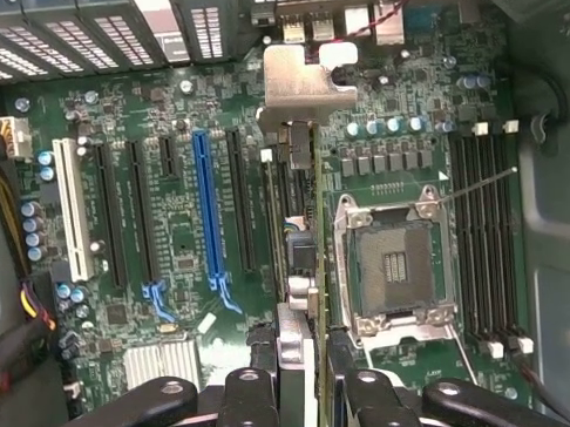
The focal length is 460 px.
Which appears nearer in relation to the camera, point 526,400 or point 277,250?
point 277,250

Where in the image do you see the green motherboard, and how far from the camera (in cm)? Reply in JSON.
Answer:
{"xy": [178, 234], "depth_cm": 28.9}

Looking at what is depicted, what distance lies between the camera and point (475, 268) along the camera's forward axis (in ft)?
1.021

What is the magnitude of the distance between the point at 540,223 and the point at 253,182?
0.614ft

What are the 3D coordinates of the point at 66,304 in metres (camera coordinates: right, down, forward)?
(-0.133, 0.055, 0.276)

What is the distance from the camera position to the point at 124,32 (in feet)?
0.680

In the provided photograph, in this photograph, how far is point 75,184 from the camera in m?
0.270

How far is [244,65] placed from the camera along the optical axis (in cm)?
28.7

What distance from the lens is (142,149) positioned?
0.927 feet

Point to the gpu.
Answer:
[302, 258]

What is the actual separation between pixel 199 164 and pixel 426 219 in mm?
150

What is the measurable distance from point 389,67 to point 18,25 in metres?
0.211

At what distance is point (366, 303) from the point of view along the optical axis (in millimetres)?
303

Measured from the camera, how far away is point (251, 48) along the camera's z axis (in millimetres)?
286

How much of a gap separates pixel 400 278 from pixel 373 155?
0.270ft

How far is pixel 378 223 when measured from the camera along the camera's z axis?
0.301 m

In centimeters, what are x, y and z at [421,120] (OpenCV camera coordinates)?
(8.8, -6.0, 30.0)

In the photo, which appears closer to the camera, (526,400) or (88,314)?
(88,314)
